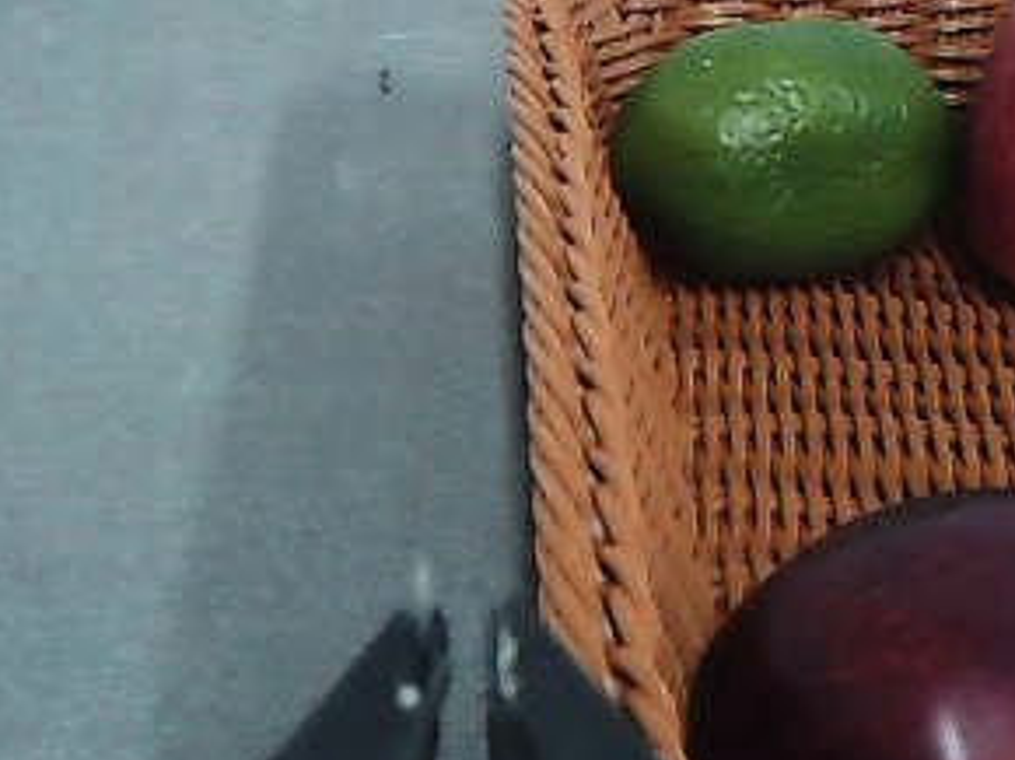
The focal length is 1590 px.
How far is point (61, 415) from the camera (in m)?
0.331
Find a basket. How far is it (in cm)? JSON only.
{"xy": [708, 429], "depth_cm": 32.0}
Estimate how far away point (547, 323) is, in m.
0.259
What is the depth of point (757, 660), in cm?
21.0
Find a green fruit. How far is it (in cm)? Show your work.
Position in the image: (778, 148)
Edge pixels: (768, 21), (796, 279)
Size in pixels = √((796 - 768)² + (279 - 21)²) = 260 px
Actual size ≈ 5.7 cm
Distance from the camera = focal length · actual size / size in pixels = 1590 · 5.7 / 260 = 34.9 cm
